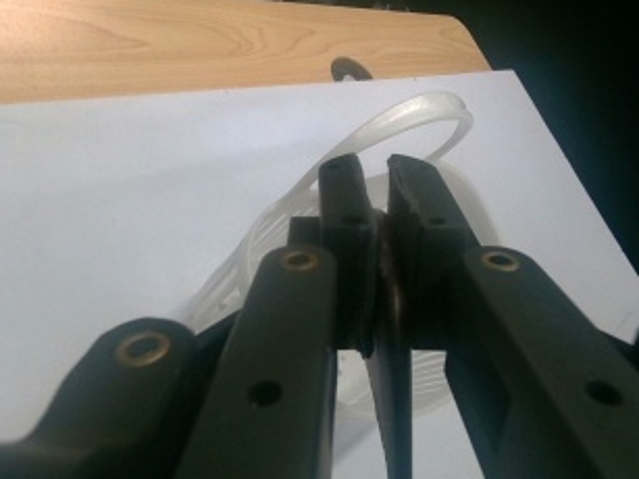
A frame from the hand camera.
When you look at this picture and think about how far things are from the camera, which would you say is nearer, the surface at (223, 405) or the surface at (213, 257)?
surface at (223, 405)
When you look at this picture and think about how far things are from the camera, which would you say is nearer, the surface at (463, 57) or the surface at (319, 65)?
surface at (319, 65)
When you look at this picture and think about how far things are from the camera, which would you say is nearer, the surface at (494, 359) or the surface at (344, 265)?
surface at (494, 359)
The surface at (100, 280) — depth, in cm? A rough figure will do. Number only.
21
The surface at (494, 359) from the surface at (344, 265), distance, in cm? A rough figure will do. Number only.
3
Work out how far the surface at (100, 280) is from the surface at (463, 57). Measure in cm. A rough figure will do. Number only.
48
